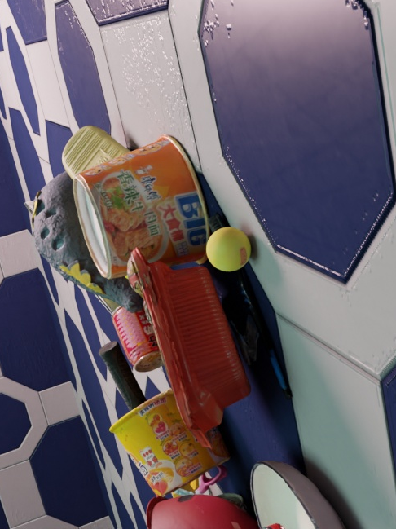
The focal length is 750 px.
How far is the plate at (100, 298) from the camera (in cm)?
123.8
